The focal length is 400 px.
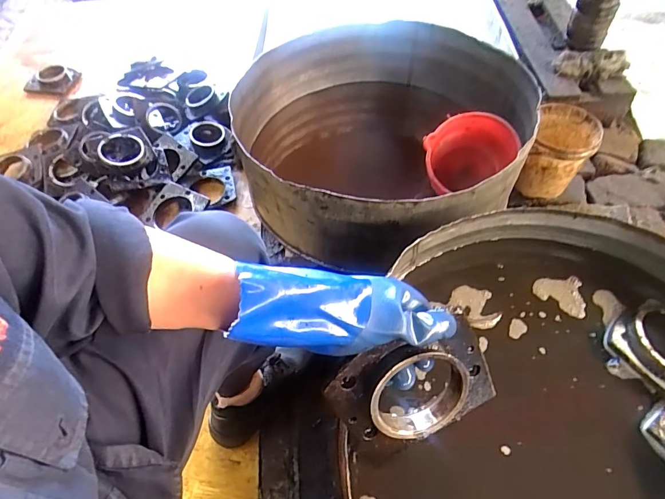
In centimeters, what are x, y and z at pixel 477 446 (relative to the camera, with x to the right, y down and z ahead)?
(16.9, 23.1, 47.3)

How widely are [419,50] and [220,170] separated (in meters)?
0.60

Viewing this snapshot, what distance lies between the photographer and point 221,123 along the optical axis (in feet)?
4.03

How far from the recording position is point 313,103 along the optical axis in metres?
1.03

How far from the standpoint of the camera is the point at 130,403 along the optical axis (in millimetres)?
379

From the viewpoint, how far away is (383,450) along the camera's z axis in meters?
0.43

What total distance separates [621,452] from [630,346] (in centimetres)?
13.7

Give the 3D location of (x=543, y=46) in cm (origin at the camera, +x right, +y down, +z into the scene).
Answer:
(64.5, -62.1, 123.2)

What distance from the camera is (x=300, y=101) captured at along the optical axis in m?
1.00

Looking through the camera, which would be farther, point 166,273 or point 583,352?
point 583,352

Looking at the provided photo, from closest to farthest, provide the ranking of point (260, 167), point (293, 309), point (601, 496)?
point (293, 309) → point (601, 496) → point (260, 167)

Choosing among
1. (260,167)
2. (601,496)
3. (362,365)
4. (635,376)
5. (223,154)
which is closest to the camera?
(362,365)

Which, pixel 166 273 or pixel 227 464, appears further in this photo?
pixel 227 464

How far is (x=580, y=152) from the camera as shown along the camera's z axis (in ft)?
2.88

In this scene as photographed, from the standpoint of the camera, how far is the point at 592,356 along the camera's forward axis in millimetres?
532

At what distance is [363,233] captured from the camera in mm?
655

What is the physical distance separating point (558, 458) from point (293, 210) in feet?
1.62

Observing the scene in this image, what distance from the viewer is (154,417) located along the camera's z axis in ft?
1.25

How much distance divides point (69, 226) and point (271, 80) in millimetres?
677

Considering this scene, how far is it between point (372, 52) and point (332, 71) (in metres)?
0.10

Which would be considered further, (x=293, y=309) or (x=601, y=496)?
(x=601, y=496)

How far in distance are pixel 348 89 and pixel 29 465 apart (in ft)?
3.22

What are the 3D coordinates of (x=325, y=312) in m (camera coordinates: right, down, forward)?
(-0.006, 0.051, 0.329)
